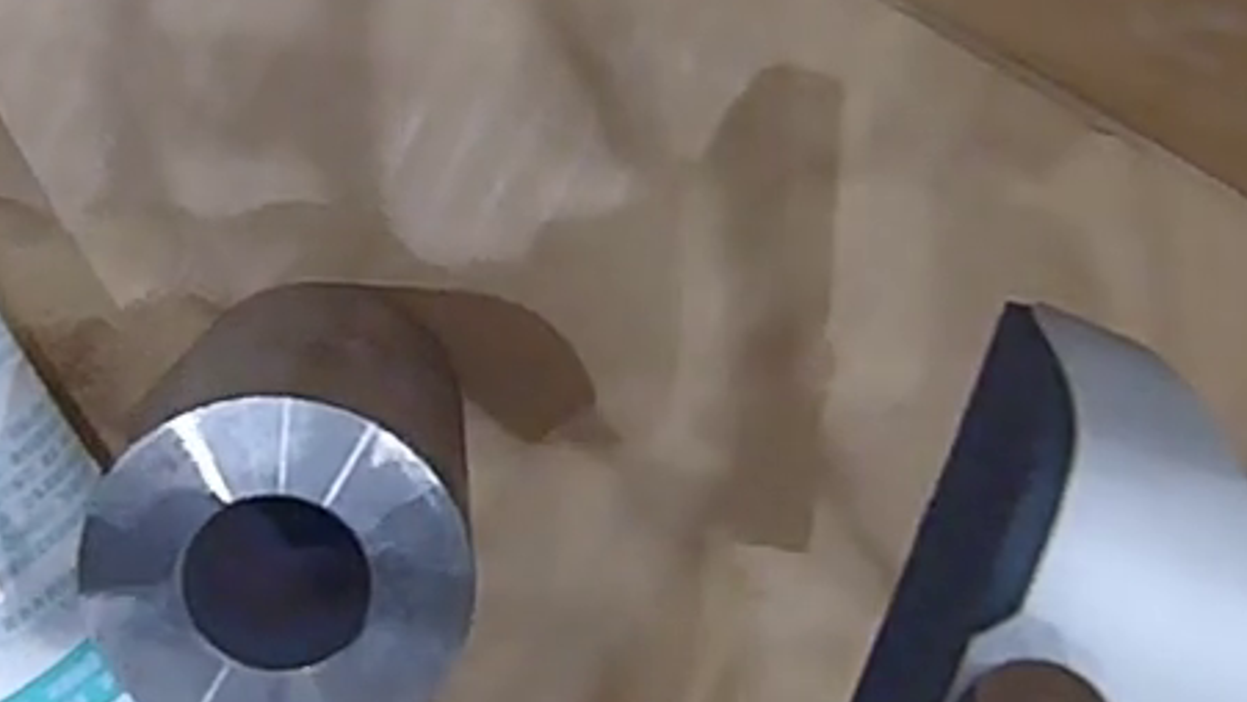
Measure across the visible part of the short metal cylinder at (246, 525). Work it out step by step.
Physical size ≈ 3.7 cm
Edges: (81, 539), (467, 508)
Size in the image = √((467 - 81)² + (539 - 508)²) = 387 px
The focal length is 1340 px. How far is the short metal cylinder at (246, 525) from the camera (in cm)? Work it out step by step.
Distance = focal length × physical size / size in the image = 1340 × 3.7 / 387 = 12.8 cm
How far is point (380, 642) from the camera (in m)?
0.131
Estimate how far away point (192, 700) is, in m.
0.132
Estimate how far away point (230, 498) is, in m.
0.128
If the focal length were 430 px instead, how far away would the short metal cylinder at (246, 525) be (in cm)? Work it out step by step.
Distance = focal length × physical size / size in the image = 430 × 3.7 / 387 = 4.1 cm
